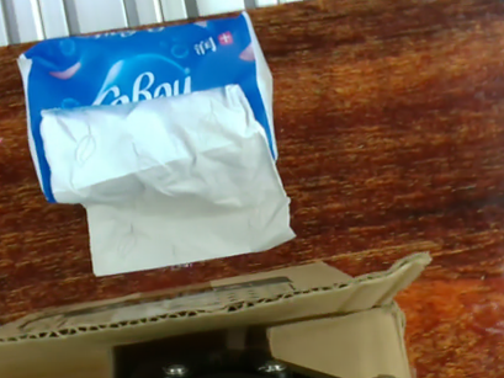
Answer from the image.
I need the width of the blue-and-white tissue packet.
Around 14.3 cm across.

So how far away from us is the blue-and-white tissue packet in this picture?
The camera is 32.5 cm from the blue-and-white tissue packet.

